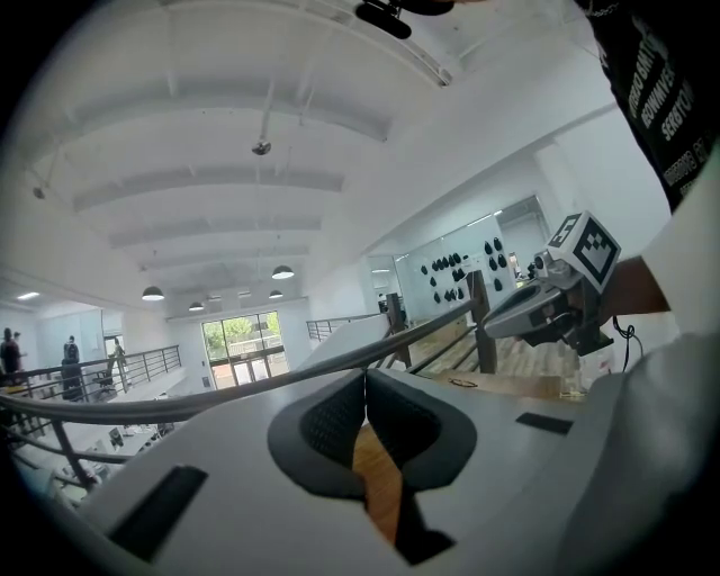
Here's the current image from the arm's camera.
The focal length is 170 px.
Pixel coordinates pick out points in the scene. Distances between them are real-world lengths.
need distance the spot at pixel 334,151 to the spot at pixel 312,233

about 2.73 m

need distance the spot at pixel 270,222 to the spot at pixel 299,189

about 1.32 m

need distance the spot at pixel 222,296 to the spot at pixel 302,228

about 3.84 m

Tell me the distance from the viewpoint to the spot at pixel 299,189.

about 3.19 m

